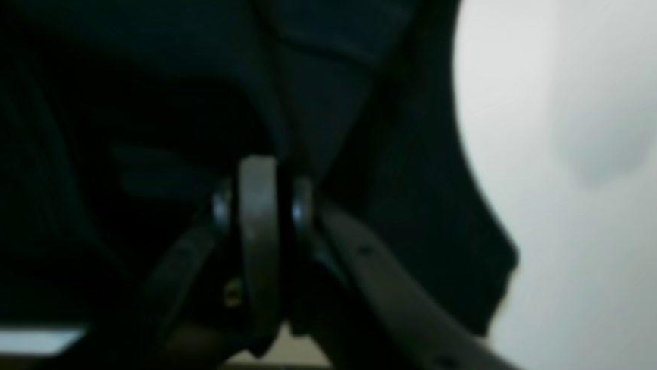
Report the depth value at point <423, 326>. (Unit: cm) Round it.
6 centimeters
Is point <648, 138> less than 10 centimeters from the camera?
no
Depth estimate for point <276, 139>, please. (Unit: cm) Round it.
16 centimeters
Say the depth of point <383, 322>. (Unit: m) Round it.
0.06 meters
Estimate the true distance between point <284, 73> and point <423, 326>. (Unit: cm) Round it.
12 centimeters
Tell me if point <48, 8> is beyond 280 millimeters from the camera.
no
